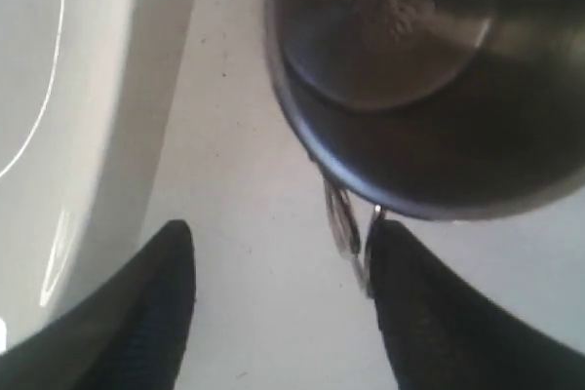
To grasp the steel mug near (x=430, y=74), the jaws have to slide right.
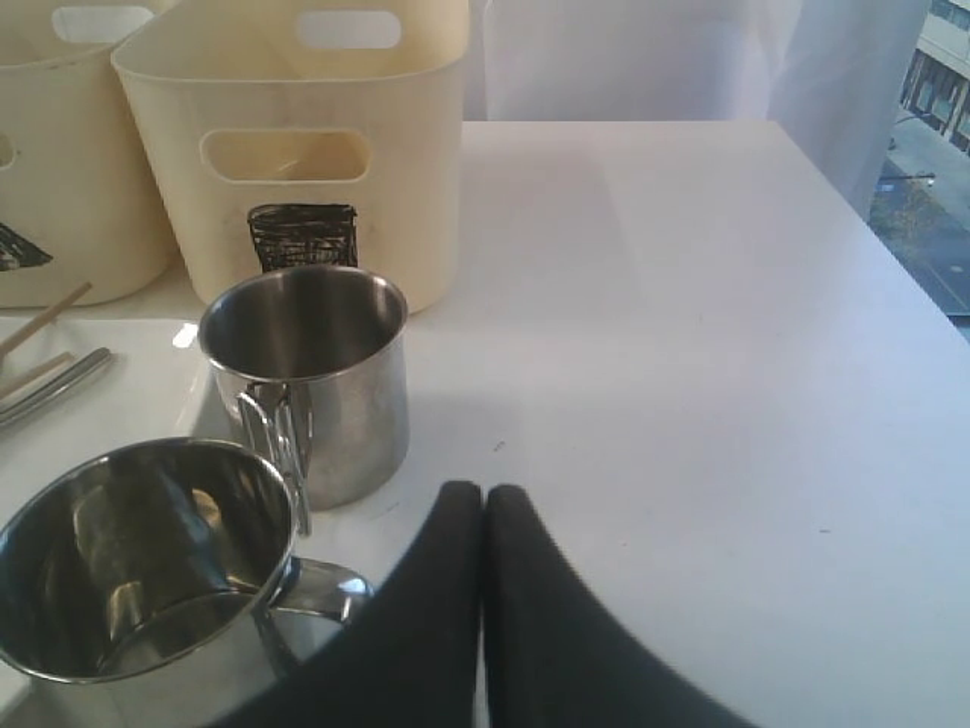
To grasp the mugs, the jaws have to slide left.
